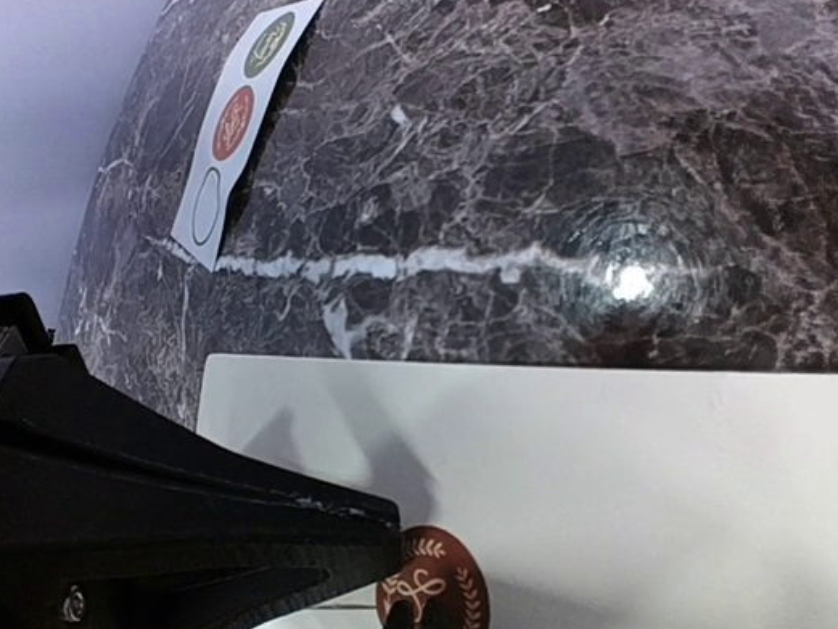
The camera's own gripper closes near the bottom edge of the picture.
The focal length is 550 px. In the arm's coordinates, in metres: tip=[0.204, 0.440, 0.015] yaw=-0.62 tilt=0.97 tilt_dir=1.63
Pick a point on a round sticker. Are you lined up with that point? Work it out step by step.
Round sticker: pixel (435, 589)
Where the gripper would land if it went straight down: (438, 614)
Offset right in the picture ≈ 0.000 m
Offset up in the picture ≈ 0.005 m
Picture right, in the arm's axes = (cos(yaw), sin(yaw)) = (cos(-0.62), sin(-0.62)) = (0.814, -0.581)
Picture up, in the arm's axes = (-sin(yaw), cos(yaw)) = (0.581, 0.814)
Move = offset right × picture right + offset up × picture up = 0.000 × (0.814, -0.581) + 0.005 × (0.581, 0.814) = (0.003, 0.004) m
Goal = tip + move = (0.204, 0.440) + (0.003, 0.004) = (0.207, 0.444) m
Distance to move = √(0.003² + 0.004²) = 0.005 m
Lined up (within 0.02 m)? 0.005 < 0.02, so yes
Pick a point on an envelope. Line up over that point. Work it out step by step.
Envelope: pixel (721, 486)
Where the gripper would land if it went straight down: (438, 614)
Offset right in the picture ≈ 0.053 m
Offset up in the picture ≈ 0.023 m
Picture right, in the arm's axes = (cos(yaw), sin(yaw)) = (cos(-0.62), sin(-0.62)) = (0.814, -0.581)
Picture up, in the arm's axes = (-sin(yaw), cos(yaw)) = (0.581, 0.814)
Move = offset right × picture right + offset up × picture up = 0.053 × (0.814, -0.581) + 0.023 × (0.581, 0.814) = (0.057, -0.012) m
Goal = tip + move = (0.204, 0.440) + (0.057, -0.012) = (0.261, 0.428) m
Distance to move = √(0.057² + (-0.012)²) = 0.058 m
Already lined up (within 0.02 m)? 0.058 ≥ 0.02, so no
